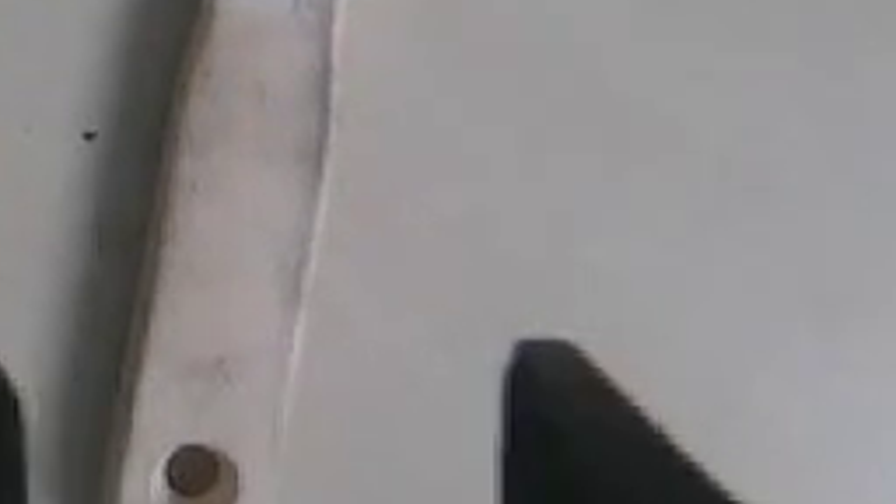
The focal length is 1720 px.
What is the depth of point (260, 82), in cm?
26.1
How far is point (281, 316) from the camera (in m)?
0.27
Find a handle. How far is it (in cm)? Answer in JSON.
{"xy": [243, 194], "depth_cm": 26.4}
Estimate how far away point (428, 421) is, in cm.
27.4
